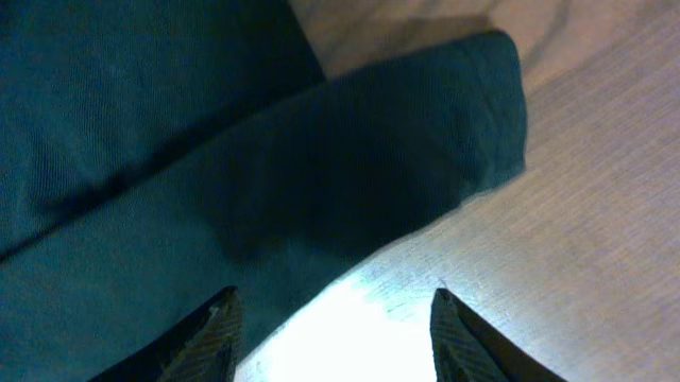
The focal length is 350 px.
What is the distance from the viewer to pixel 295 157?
135mm

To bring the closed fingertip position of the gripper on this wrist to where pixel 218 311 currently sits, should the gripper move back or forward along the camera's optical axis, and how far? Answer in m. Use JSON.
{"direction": "back", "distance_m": 0.018}

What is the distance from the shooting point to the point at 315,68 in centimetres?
13.5

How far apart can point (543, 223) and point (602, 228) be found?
2.5cm

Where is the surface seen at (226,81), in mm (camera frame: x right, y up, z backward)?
(-44, 43, -136)

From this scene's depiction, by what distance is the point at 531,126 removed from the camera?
13.6cm

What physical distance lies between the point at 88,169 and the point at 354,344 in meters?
0.135

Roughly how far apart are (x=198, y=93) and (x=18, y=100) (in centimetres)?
7.3

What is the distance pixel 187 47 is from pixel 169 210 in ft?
0.213

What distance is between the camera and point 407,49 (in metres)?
0.133

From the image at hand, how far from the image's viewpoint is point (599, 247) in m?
0.143

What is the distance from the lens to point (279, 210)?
13.7 centimetres

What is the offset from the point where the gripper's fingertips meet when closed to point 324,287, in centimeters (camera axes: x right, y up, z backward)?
(-0.5, -0.6, -5.0)

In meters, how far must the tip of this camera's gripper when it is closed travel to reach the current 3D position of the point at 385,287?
0.058

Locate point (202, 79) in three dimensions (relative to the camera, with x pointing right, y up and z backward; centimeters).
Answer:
(-5.3, 4.4, -13.6)

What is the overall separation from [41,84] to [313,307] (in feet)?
0.471

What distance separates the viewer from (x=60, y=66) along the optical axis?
13.5cm

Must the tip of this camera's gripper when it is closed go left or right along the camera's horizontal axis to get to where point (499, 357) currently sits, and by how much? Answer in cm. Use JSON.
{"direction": "right", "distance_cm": 2.9}

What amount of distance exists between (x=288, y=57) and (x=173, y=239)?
3.39 inches

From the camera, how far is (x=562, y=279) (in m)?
0.146

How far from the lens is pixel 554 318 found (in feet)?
0.488

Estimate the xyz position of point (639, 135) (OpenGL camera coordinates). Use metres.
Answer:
(0.120, 0.022, -0.136)
